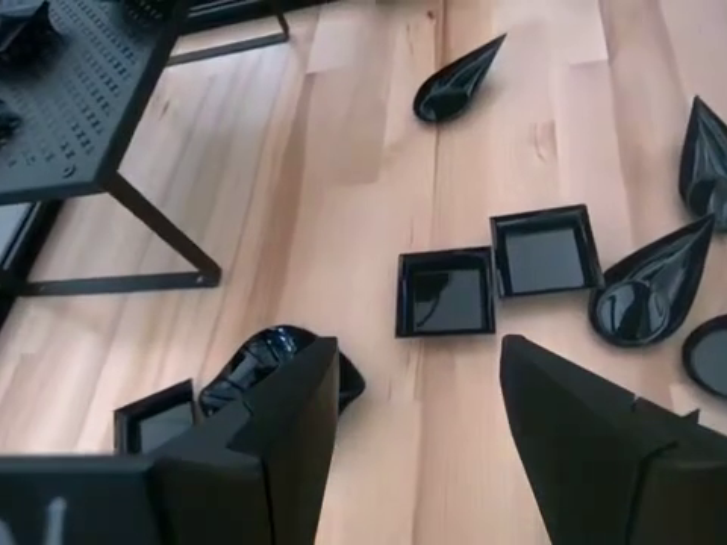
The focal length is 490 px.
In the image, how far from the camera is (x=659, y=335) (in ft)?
0.883

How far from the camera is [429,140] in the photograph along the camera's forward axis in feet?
1.328

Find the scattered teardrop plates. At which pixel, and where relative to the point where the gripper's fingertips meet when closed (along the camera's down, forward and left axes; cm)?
(648, 280), offset (-1.5, 17.2, -15.4)

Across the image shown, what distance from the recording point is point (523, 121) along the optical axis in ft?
1.260

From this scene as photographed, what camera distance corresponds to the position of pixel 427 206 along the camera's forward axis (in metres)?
0.371

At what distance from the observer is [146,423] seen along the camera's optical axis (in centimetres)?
34.6

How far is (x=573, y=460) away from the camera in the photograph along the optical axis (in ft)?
0.242

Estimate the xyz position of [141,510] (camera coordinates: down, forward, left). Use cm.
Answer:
(1.7, 3.5, 1.6)

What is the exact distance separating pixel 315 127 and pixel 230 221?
0.117 metres

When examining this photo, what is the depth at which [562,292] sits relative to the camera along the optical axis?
0.999ft

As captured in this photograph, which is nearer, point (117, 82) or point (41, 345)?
point (117, 82)

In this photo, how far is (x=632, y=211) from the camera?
319 millimetres

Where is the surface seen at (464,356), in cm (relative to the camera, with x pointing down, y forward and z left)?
(5.3, 30.5, -6.3)

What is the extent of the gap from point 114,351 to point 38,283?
13.3 centimetres

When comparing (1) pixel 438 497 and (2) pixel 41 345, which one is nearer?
(1) pixel 438 497

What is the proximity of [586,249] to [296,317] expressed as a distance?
20.2 cm

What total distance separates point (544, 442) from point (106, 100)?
0.339 metres

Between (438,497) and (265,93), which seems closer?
(438,497)
